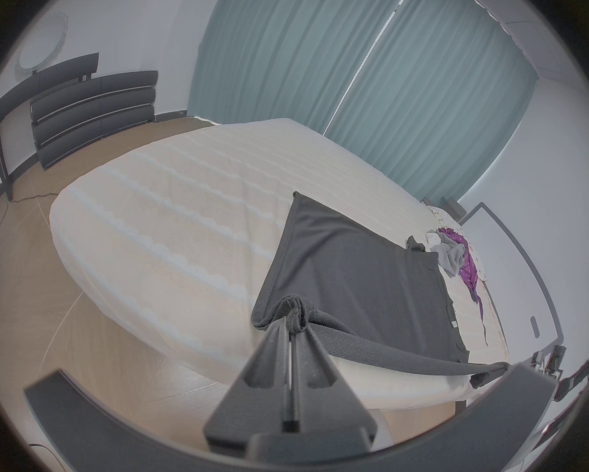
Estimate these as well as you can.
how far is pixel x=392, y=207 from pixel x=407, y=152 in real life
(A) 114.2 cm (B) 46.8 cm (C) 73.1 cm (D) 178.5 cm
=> (A) 114.2 cm
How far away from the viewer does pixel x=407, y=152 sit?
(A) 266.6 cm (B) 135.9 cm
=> (B) 135.9 cm
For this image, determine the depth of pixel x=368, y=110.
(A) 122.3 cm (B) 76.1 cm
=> (A) 122.3 cm
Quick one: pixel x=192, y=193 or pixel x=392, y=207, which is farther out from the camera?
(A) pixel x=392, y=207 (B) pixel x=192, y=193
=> (A) pixel x=392, y=207
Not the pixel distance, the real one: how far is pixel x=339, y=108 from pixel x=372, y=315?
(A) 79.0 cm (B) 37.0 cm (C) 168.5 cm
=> (C) 168.5 cm
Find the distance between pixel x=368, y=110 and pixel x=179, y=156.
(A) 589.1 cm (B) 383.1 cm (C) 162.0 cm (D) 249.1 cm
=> (C) 162.0 cm
